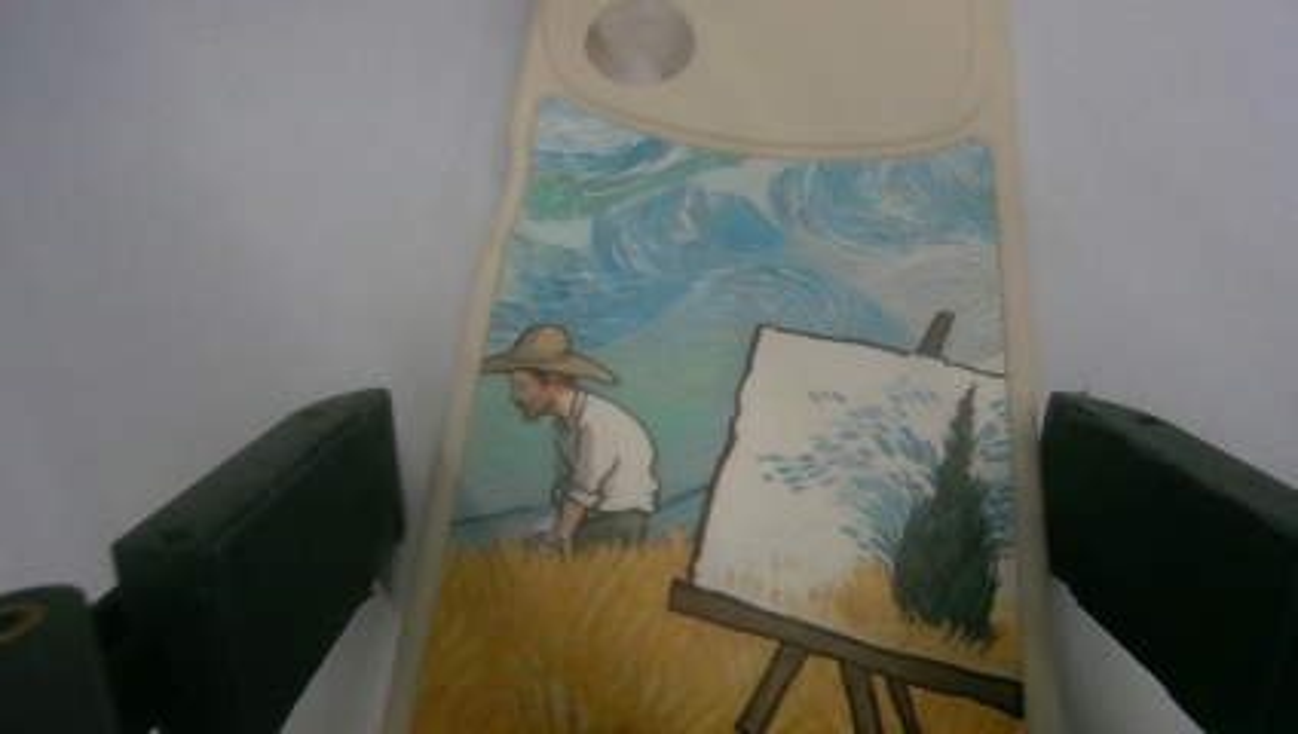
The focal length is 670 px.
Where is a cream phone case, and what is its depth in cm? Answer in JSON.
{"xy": [733, 552], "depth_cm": 8.4}
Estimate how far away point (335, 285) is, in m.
0.11
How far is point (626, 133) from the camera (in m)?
0.10
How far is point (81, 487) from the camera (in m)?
0.10
